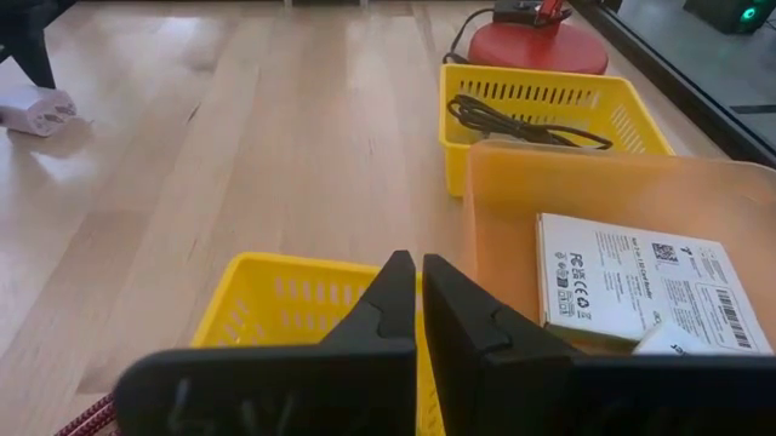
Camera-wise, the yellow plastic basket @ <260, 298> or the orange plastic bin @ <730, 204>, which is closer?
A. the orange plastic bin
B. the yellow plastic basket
B

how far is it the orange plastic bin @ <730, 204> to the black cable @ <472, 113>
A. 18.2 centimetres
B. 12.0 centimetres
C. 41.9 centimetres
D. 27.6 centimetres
A

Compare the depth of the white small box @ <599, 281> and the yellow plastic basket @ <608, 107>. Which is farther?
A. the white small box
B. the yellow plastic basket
B

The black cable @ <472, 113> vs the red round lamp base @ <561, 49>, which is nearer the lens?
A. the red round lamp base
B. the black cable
B

